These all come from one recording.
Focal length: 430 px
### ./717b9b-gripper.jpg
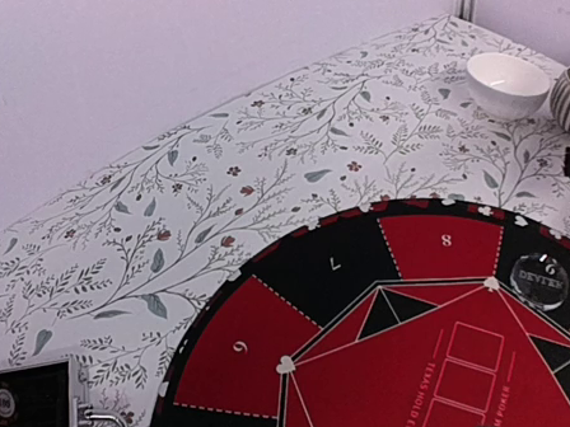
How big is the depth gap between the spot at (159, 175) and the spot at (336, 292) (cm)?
I'd say 14.3 cm.
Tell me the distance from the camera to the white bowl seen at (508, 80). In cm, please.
About 54.3 cm.
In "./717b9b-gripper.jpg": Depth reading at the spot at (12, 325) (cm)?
It's roughly 39.2 cm from the lens.
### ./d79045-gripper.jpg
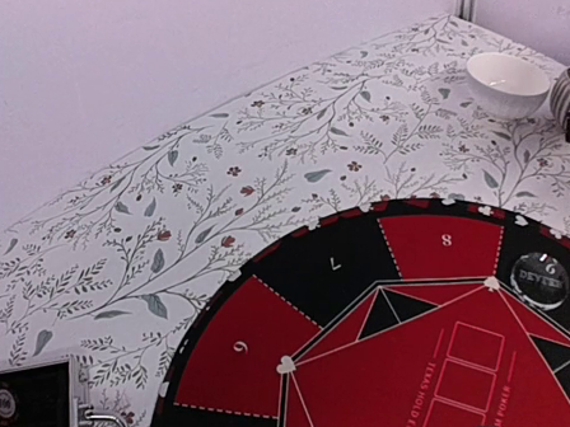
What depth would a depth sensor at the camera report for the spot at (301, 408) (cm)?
Roughly 31.4 cm.
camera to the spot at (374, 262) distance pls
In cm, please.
40.2 cm, roughly.
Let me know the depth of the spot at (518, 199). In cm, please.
Looks like 43.8 cm.
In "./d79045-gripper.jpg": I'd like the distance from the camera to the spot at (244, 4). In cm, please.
Depth: 54.5 cm.
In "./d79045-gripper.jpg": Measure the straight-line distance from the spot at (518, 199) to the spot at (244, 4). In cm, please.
My estimate is 42.8 cm.
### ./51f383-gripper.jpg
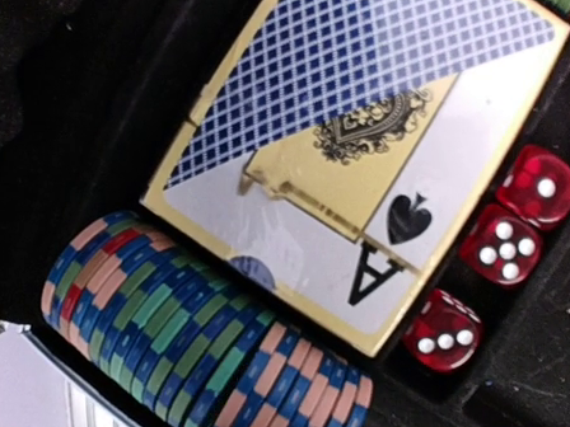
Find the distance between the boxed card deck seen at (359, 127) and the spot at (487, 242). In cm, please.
Just about 4.0 cm.
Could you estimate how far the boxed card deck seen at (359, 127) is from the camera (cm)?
About 8.9 cm.
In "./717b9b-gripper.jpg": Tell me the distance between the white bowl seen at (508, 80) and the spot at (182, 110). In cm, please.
Best guess: 46.3 cm.
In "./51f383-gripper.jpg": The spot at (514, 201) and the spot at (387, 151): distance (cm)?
3.5 cm or so.
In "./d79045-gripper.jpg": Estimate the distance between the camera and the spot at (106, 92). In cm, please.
Around 49.8 cm.
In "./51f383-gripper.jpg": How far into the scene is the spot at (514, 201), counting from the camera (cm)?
Roughly 9.3 cm.
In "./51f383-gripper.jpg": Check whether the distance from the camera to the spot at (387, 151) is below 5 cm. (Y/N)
N
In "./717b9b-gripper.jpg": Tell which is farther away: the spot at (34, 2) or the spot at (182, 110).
The farther one is the spot at (182, 110).
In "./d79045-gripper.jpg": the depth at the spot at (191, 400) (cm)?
About 32.6 cm.
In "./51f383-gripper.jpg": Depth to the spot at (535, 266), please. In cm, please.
Its depth is about 9.6 cm.
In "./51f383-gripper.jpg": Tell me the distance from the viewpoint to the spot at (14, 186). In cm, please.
It's 9.5 cm away.
